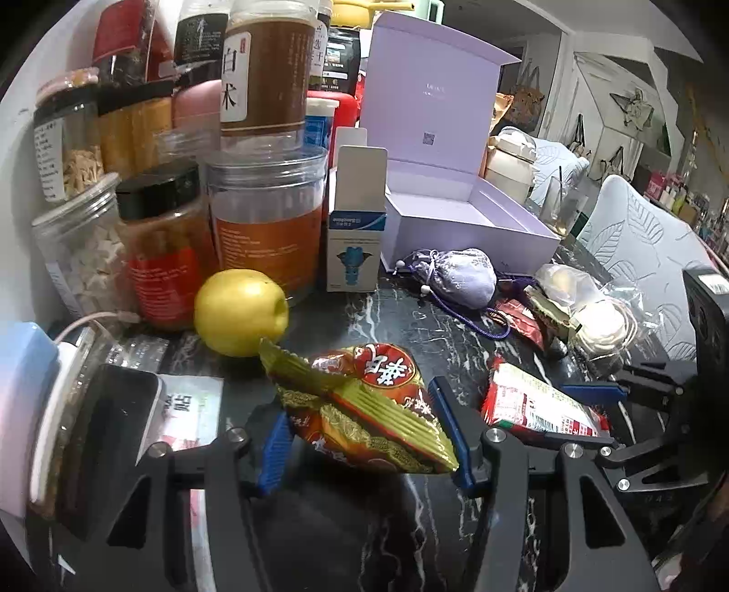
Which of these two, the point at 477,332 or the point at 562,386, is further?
the point at 477,332

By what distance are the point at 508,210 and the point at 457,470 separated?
0.404 m

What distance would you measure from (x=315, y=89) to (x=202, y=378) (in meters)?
0.284

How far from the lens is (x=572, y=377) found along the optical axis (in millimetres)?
193

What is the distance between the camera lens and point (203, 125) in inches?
6.32

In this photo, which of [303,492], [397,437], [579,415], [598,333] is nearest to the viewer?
[397,437]

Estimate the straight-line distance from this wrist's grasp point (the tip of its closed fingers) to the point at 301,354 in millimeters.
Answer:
62

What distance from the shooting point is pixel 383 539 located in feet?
0.332

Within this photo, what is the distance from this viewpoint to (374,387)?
98 millimetres

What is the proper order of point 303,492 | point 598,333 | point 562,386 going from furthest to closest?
point 598,333, point 562,386, point 303,492

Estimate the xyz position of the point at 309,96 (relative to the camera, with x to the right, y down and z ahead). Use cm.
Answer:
(-5.0, -19.8, 20.2)

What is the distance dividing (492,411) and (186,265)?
20.7 cm

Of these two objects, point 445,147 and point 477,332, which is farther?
point 445,147

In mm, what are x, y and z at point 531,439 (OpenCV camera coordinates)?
(103, 80, 134)

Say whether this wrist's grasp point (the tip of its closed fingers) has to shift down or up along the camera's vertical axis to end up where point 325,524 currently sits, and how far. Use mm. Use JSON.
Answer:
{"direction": "down", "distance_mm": 69}

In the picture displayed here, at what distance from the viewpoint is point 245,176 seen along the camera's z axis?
0.135 meters

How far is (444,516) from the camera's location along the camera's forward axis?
11.2 centimetres

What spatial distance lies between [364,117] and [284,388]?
1.284ft

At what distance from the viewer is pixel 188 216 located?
0.137 m

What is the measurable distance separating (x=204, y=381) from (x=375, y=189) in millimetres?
164

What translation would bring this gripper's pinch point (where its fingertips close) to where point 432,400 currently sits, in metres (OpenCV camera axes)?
(0.027, 0.001, -0.028)

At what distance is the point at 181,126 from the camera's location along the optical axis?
16.9cm

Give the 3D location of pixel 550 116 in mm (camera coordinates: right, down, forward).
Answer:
(1342, -1376, 1302)

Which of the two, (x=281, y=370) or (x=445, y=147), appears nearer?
(x=281, y=370)

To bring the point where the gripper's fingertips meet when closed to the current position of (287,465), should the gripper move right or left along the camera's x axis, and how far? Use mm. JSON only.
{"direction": "left", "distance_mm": 39}

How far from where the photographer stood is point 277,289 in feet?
0.519

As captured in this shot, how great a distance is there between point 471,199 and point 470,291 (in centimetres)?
30.6
